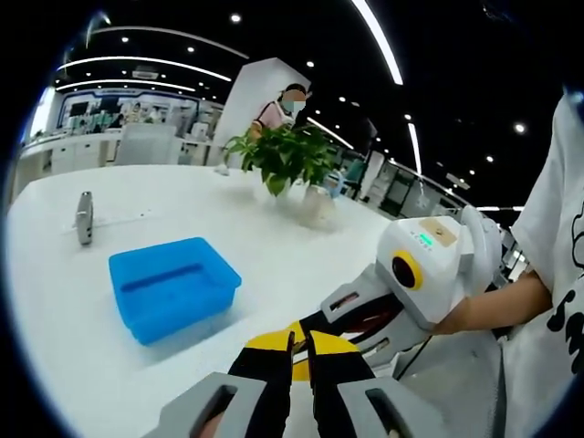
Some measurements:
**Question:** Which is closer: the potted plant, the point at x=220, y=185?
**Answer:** The nearer one is the potted plant.

